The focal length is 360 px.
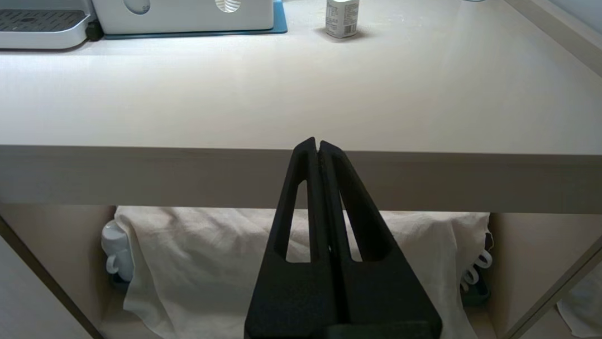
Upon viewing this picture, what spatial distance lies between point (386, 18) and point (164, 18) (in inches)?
14.95

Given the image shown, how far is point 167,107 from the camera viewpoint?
0.43m

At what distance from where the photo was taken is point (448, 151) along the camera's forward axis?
1.249ft

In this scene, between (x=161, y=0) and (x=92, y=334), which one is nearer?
(x=161, y=0)

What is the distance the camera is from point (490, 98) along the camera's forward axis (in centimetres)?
45.7

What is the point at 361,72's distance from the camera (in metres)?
0.50

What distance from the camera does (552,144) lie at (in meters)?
0.39

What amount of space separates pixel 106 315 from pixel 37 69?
0.51m

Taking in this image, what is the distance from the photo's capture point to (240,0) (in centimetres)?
55.7

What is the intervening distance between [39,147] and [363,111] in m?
0.36

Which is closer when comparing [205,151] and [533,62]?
[205,151]

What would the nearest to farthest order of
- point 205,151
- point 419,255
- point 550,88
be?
point 205,151 → point 550,88 → point 419,255

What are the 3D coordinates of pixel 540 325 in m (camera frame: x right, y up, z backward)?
(0.494, -0.321, -0.762)

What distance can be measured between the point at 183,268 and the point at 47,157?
1.280ft

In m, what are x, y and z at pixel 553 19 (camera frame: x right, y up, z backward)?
(0.407, 0.241, -0.594)

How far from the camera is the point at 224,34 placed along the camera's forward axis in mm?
584

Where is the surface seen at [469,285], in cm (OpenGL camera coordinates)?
(34.7, -23.8, -76.0)

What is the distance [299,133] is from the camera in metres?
0.40

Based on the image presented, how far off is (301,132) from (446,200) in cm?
18.9

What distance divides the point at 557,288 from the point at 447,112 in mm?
382

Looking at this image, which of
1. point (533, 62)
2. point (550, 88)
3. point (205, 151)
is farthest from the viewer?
point (533, 62)

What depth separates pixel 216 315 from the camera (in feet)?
2.41
